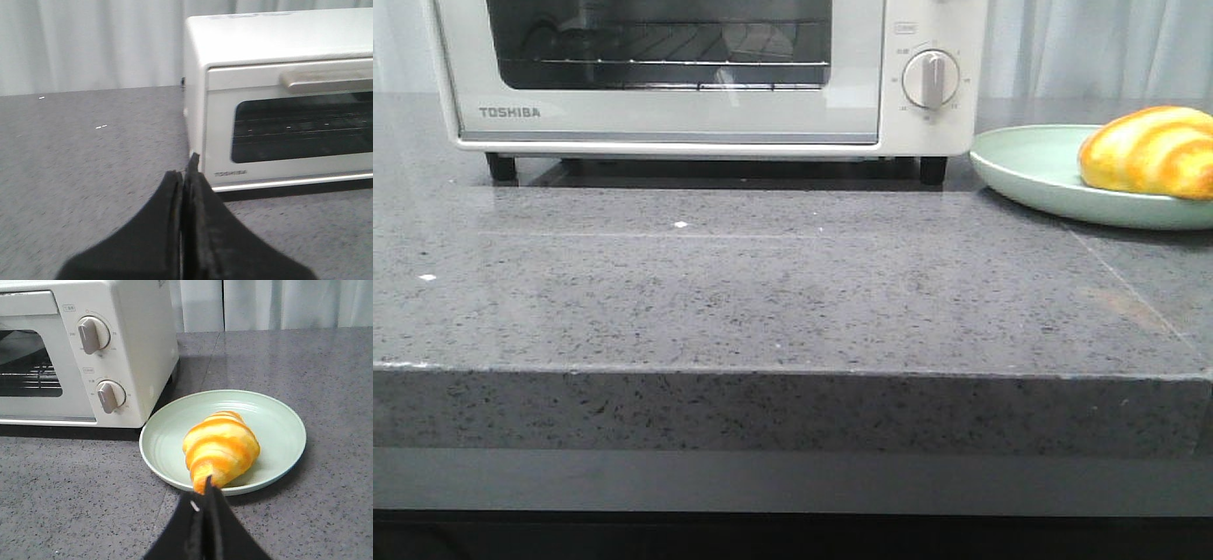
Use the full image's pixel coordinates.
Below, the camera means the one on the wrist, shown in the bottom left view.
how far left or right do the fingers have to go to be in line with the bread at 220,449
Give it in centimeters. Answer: About 1.9 centimetres to the right.
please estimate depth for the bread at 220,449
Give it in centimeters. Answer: The depth is 32.7 centimetres.
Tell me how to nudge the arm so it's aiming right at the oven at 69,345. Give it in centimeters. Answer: 14.4 centimetres to the left and 2.3 centimetres up, roughly.
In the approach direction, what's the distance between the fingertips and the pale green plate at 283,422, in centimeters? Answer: 30.2 centimetres forward.
